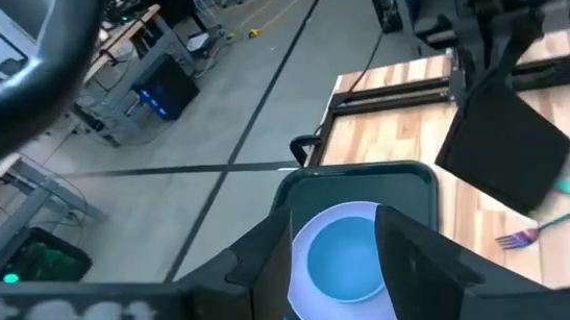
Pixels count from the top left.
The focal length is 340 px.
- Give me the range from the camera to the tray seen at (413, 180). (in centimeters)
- 66.1 cm
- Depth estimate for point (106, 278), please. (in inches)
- 90.4 in
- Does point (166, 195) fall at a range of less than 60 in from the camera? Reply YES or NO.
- NO
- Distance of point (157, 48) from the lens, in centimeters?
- 347.5 cm
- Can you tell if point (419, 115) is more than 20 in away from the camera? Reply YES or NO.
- YES
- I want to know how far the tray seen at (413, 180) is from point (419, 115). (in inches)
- 7.6 in
